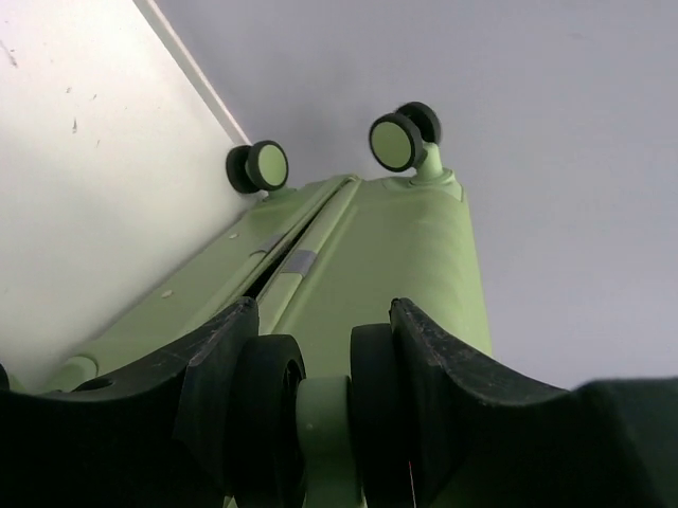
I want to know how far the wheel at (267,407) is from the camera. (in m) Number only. 0.101
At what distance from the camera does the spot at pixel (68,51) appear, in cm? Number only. 30.2
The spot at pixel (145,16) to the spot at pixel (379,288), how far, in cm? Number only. 33.2
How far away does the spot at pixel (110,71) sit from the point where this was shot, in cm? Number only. 33.2
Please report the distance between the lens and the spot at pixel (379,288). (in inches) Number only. 9.6
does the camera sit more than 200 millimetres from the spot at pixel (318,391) Nope
